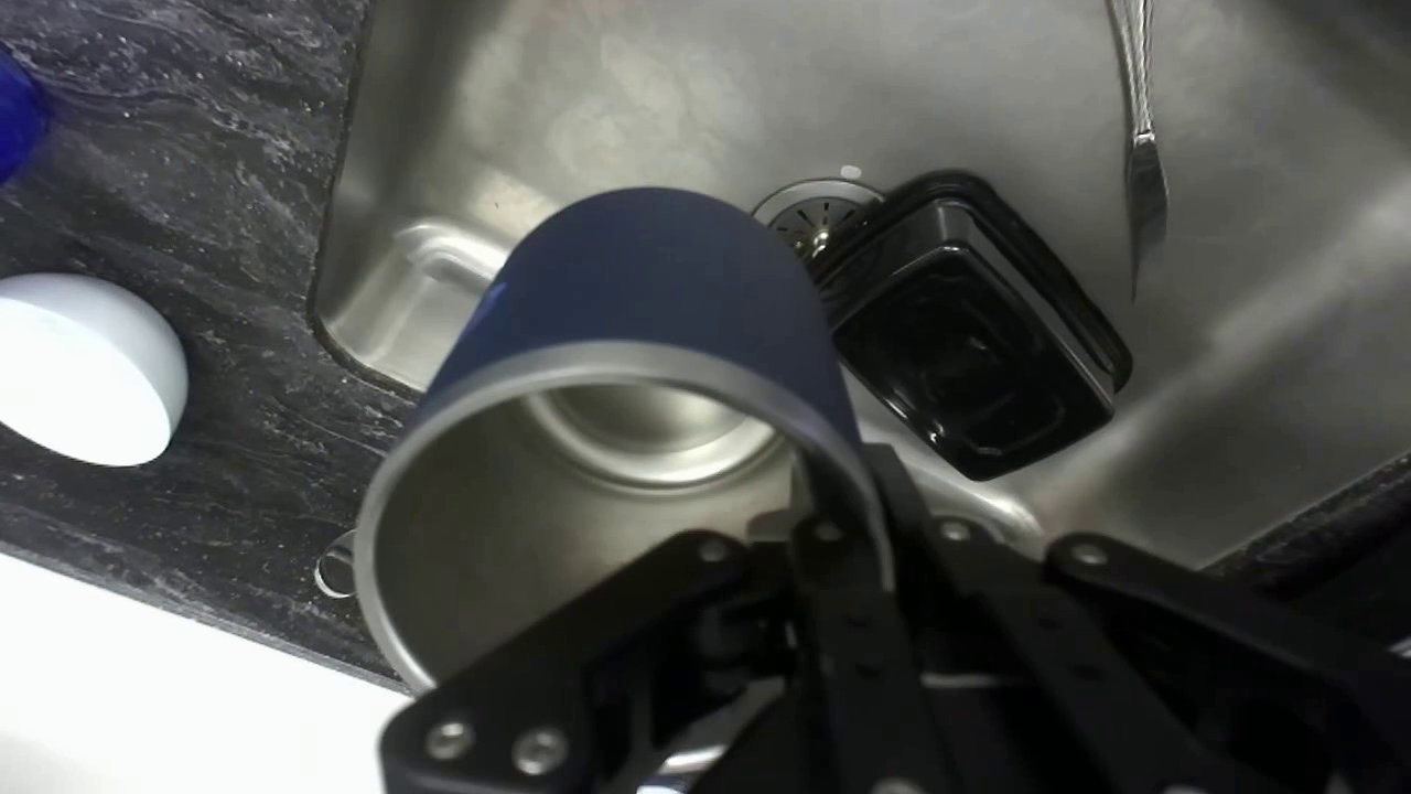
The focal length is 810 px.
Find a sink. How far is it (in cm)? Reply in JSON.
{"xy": [661, 100], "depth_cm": 47.4}
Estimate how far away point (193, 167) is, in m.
0.38
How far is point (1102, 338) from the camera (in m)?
0.53
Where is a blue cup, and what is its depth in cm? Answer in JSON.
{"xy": [661, 277], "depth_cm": 14.5}
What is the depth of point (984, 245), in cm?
47.4
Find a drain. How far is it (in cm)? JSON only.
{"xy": [810, 210], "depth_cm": 50.8}
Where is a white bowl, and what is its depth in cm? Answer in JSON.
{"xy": [100, 369], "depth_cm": 42.0}
